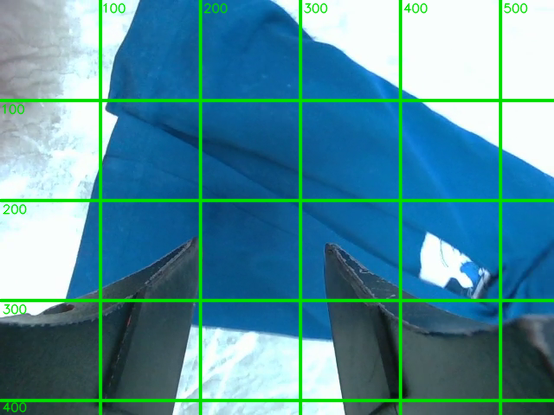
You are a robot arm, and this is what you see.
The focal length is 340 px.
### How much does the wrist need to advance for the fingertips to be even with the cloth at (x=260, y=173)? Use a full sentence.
The fingertips would draw even with the cloth at (x=260, y=173) after a forward move of 91 millimetres.

